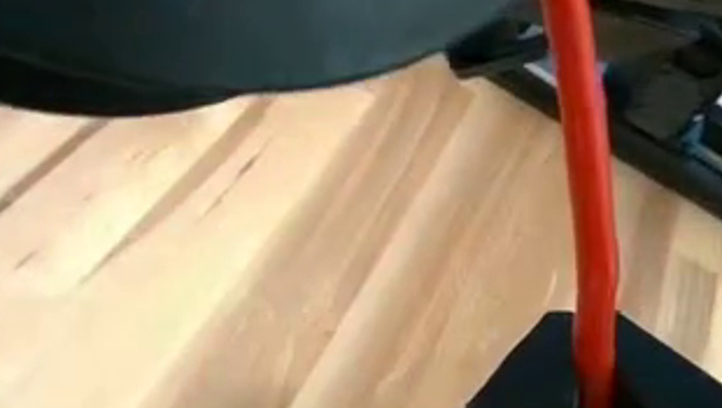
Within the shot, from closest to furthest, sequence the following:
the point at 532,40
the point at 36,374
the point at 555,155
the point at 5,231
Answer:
the point at 532,40 < the point at 36,374 < the point at 5,231 < the point at 555,155

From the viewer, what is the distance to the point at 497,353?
1.037 feet

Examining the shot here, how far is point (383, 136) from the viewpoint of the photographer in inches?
14.65

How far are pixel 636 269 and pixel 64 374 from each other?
0.26 meters

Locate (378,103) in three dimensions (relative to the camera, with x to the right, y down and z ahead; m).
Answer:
(0.011, -0.050, 0.384)

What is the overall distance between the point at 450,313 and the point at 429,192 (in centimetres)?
6.5

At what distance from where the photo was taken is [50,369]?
26.9 centimetres

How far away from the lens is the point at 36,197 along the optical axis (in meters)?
0.30

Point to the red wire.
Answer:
(574, 117)

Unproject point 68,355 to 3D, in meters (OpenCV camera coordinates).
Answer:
(-0.096, 0.051, 0.273)

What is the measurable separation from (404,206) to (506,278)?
0.06m

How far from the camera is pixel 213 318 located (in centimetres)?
29.4

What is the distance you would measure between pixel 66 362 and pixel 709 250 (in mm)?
312

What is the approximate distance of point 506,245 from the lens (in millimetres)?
352

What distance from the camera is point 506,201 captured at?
36.9cm

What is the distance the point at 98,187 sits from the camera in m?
0.32

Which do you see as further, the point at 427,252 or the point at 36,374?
the point at 427,252

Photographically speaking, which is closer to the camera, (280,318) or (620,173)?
(280,318)
